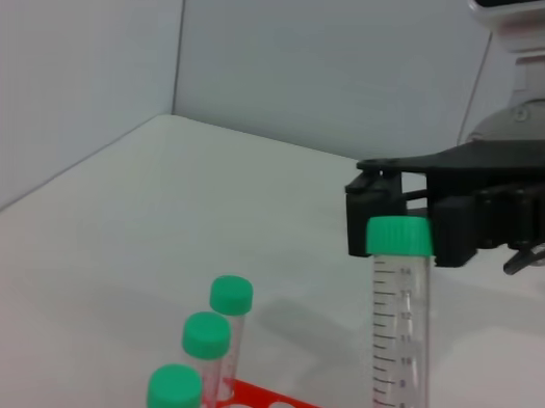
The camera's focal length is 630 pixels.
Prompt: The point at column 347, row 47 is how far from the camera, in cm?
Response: 80.2

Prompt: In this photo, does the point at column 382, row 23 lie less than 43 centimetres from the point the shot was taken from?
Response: no

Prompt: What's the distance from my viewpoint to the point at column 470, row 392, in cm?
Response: 45.9

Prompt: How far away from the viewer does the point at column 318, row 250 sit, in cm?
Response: 60.4

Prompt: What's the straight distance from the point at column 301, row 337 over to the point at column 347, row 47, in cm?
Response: 44.7

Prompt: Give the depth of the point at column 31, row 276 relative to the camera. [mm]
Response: 481

